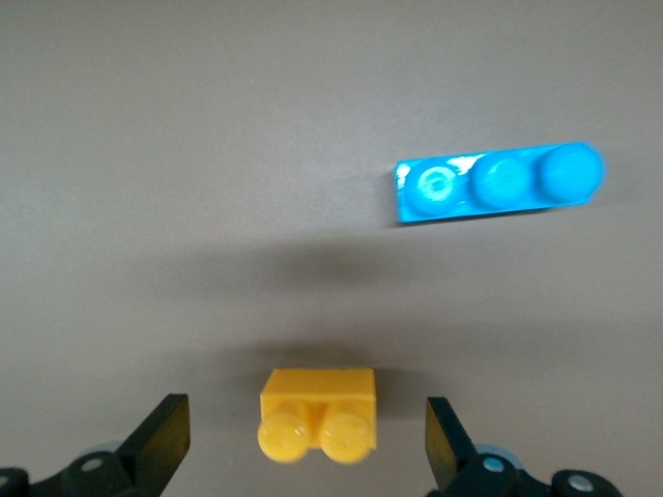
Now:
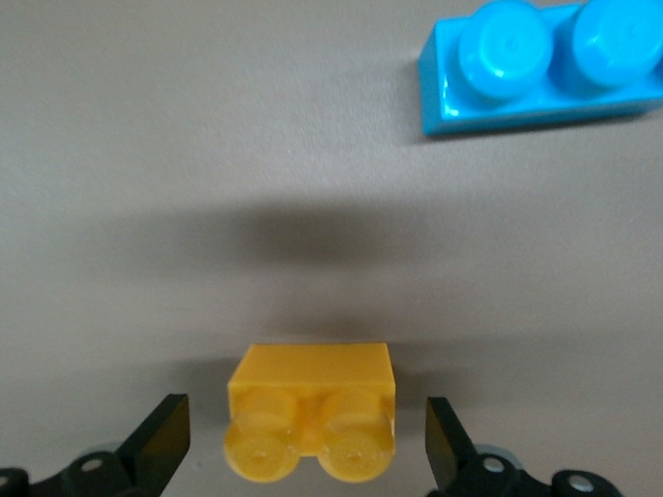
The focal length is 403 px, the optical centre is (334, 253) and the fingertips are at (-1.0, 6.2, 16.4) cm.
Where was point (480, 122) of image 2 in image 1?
[429, 220]
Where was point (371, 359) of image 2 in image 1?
[360, 380]
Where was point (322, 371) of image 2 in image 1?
[325, 388]
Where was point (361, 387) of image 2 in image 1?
[351, 399]
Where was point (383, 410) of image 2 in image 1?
[367, 415]
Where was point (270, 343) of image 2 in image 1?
[288, 367]
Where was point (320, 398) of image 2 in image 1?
[323, 405]
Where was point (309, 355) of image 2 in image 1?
[316, 377]
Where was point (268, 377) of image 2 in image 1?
[288, 391]
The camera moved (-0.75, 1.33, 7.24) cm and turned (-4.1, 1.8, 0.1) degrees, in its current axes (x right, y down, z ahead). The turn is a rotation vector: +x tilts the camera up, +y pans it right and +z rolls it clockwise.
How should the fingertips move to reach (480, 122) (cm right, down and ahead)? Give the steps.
Match in image 1: (429, 220)
Lens distortion: small
Corrected for the turn = (429, 220) rotated by (4.1, -1.8, -0.1) degrees = (416, 191)
Disparity in y = 191 - 122 = 69 px
Pixels from centre = 191 - 253 = -62 px
Depth = (focal length * move down - pixels from centre * move ahead) / disparity = (403 * 1.33 - (-62) * 7.24) / 69 = (535.99 - (-448.88)) / 69 = 984.87 / 69 = 14.3 cm
Right of the camera = (x - centre x) * depth / focal length = (480 - 334) * 14.3 / 403 = 5.2 cm
Down from the camera = (y - centre y) * depth / focal length = (122 - 253) * 14.3 / 403 = -4.6 cm
From the fingertips = (right, down, depth) - fingertips = (5.2, -4.6, 14.3) - (-1.0, 6.2, 16.4) = (6.2, -10.8, -2.1) cm
Between the fingers? no
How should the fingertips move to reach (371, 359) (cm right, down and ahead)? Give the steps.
Match in image 1: (360, 380)
Lens distortion: small
Corrected for the turn = (360, 380) rotated by (4.1, -1.8, -0.1) degrees = (347, 349)
Disparity in x = 347 - 371 = -24 px
Pixels from centre = 347 - 334 = 13 px
Depth = (focal length * move right - pixels from centre * move ahead) / disparity = (403 * (-0.75) - 13 * 7.24) / (-24) = (-302.25 - 94.12) / (-24) = -396.37 / (-24) = 16.5 cm
Right of the camera = (x - centre x) * depth / focal length = (371 - 334) * 16.5 / 403 = 1.5 cm
Down from the camera = (y - centre y) * depth / focal length = (359 - 253) * 16.5 / 403 = 4.3 cm
From the fingertips = (right, down, depth) - fingertips = (1.5, 4.3, 16.5) - (-1.0, 6.2, 16.4) = (2.5, -1.9, 0.1) cm
Between the fingers? maybe
